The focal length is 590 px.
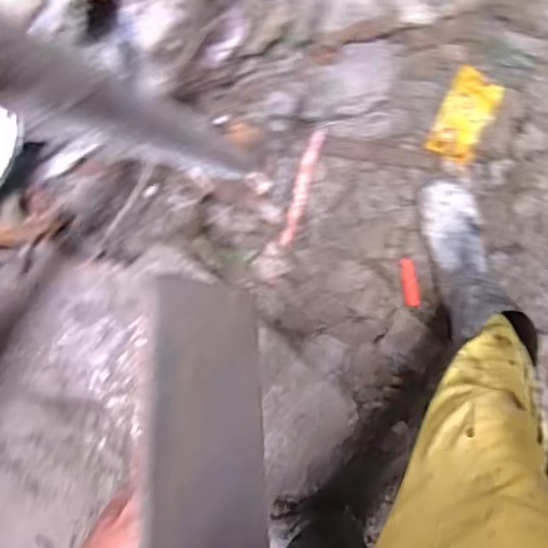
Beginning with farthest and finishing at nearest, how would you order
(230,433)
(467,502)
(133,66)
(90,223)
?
(90,223), (133,66), (467,502), (230,433)

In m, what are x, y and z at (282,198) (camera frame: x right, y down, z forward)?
(0.021, -0.140, 1.092)

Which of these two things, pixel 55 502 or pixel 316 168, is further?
pixel 316 168

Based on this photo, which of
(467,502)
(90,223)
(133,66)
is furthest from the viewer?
(90,223)

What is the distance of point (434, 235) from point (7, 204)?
70.7 cm

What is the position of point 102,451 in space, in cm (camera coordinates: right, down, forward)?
(-27.5, 28.9, 102.8)

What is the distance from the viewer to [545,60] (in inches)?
43.30

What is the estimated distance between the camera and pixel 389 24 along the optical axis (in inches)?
41.38

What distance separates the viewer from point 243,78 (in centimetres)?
105.2

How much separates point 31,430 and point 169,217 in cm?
40.9

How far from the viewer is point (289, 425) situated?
103.9 cm

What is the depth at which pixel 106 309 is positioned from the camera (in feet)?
3.45

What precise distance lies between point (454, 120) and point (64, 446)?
0.88m

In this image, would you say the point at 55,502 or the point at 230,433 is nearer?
the point at 230,433

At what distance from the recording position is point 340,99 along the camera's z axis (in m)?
1.04

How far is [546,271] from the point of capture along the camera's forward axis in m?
1.15

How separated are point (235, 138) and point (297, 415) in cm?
50.0

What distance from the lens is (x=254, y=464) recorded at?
553mm

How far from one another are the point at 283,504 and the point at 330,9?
0.94m

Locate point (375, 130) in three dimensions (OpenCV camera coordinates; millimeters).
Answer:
(193, -271, 1087)

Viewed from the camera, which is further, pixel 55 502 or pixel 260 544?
pixel 55 502

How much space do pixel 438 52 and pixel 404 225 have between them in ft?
1.11

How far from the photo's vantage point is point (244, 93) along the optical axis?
1074mm
